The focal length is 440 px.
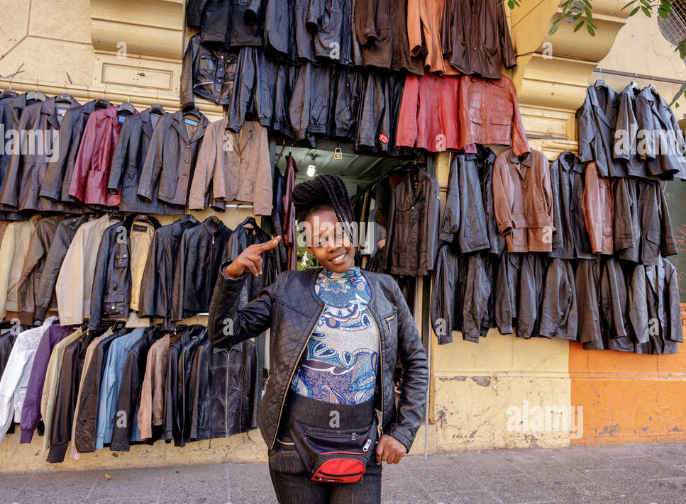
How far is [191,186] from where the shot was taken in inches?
169

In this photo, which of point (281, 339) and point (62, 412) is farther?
point (62, 412)

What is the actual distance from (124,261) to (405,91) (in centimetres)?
337

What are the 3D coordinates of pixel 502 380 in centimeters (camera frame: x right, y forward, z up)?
(185, 513, -150)

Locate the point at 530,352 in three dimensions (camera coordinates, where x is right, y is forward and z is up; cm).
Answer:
(223, 530, -121)

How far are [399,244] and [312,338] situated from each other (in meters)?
3.29

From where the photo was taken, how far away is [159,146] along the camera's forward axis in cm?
421

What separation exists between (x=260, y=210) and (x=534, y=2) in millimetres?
3912

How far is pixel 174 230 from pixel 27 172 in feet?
4.53

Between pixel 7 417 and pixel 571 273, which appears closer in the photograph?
pixel 7 417

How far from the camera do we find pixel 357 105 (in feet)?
16.1

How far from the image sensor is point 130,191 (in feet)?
13.6

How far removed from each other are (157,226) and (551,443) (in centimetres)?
502

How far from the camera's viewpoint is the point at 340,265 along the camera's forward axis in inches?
76.2

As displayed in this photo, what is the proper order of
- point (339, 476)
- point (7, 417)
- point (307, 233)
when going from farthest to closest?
1. point (7, 417)
2. point (307, 233)
3. point (339, 476)

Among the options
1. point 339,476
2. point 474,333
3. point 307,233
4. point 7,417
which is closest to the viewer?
point 339,476

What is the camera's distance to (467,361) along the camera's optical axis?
5.12 m

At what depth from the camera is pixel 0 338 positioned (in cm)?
382

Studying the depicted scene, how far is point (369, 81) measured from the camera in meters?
4.87

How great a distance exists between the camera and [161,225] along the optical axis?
4.45 metres

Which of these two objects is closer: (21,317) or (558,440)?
(21,317)

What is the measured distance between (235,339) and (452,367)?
375 centimetres

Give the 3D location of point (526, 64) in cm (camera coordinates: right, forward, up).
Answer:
(212, 527, 216)
